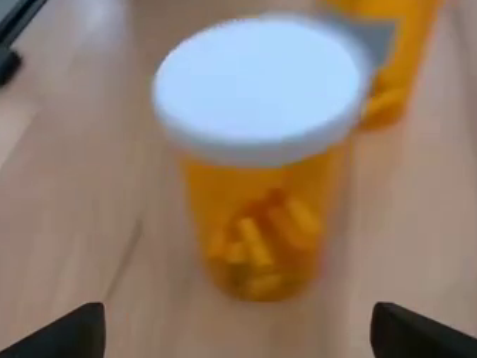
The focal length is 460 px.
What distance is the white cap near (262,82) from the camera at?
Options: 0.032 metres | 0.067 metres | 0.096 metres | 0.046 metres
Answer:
0.096 metres
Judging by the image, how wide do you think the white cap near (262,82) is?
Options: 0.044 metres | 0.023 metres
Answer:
0.044 metres
